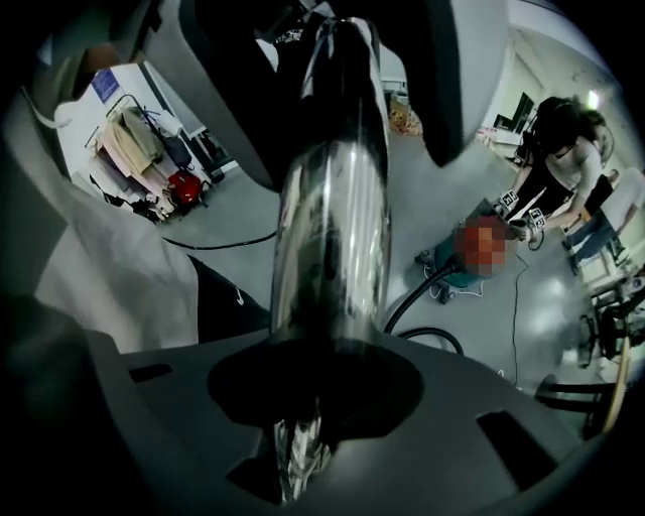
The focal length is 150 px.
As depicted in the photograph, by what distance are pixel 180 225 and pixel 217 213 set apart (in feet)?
2.09

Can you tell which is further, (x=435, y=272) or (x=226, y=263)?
(x=226, y=263)

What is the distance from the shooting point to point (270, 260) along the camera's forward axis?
1113 mm

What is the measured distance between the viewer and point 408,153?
1517mm

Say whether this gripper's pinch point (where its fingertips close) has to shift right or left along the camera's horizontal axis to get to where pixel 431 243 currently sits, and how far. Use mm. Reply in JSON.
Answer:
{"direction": "right", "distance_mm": 856}

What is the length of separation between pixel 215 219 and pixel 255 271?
0.89m

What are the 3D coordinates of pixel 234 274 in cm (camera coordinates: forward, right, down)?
(110.0, -65.2, 17.5)

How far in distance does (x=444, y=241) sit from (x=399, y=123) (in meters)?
2.11

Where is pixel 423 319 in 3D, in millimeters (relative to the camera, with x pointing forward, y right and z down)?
(763, 636, 406)

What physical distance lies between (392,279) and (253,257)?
1.02 m

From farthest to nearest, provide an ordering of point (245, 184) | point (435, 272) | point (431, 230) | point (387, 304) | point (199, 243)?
1. point (245, 184)
2. point (199, 243)
3. point (431, 230)
4. point (387, 304)
5. point (435, 272)

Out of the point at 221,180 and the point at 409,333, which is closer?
the point at 409,333

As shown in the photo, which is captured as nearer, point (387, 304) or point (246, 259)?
point (387, 304)

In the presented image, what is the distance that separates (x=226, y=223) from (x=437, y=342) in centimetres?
194.7

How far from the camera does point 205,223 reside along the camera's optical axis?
1.45 m

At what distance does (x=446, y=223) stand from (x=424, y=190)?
0.39 metres

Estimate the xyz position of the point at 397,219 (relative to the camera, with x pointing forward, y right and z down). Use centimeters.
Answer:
(111.6, 63.4, -26.4)

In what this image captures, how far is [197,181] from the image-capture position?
1446mm

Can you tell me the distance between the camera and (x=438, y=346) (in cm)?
67.6

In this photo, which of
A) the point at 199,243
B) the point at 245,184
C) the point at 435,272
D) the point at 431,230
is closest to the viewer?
the point at 435,272

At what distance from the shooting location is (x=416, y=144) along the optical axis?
1.61m

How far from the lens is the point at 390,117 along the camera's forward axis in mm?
1753

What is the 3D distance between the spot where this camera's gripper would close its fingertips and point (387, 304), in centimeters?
89.6

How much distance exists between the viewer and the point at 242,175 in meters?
1.73

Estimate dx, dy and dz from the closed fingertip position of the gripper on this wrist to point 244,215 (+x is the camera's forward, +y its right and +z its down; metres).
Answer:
(1.276, -0.707, -0.416)

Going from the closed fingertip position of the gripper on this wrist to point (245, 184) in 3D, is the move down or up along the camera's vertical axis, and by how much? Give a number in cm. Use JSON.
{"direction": "up", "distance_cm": 85.0}

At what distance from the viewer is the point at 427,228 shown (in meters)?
1.04
